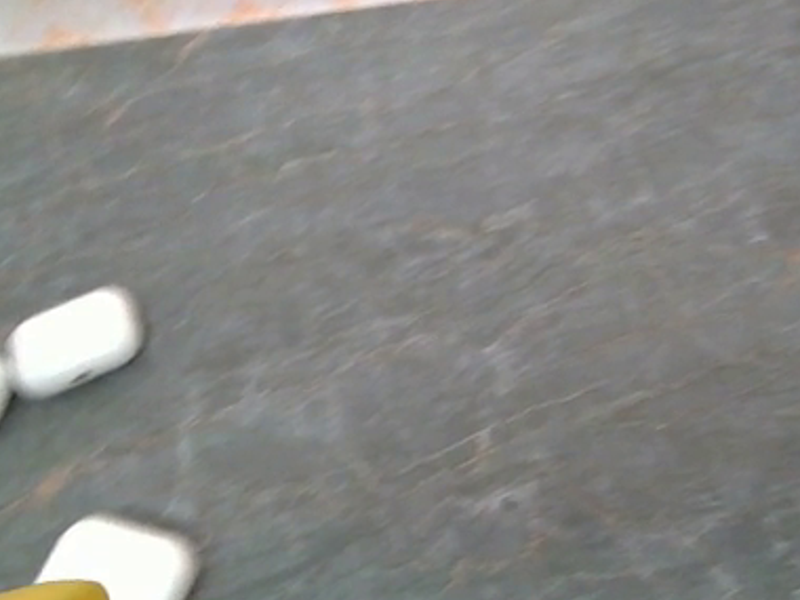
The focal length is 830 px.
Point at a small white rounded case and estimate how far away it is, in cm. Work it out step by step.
Position in the image: (76, 342)
Opposite edges: (9, 369), (140, 316)
Size in the image = sqrt((140 - 9)**2 + (369 - 316)**2) = 141 px
True size ~ 6.3 cm
Distance = focal length * true size / size in the image = 830 * 6.3 / 141 = 37.1 cm
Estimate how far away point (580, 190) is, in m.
0.440
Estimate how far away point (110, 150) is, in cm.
50.1
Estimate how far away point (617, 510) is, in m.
0.331
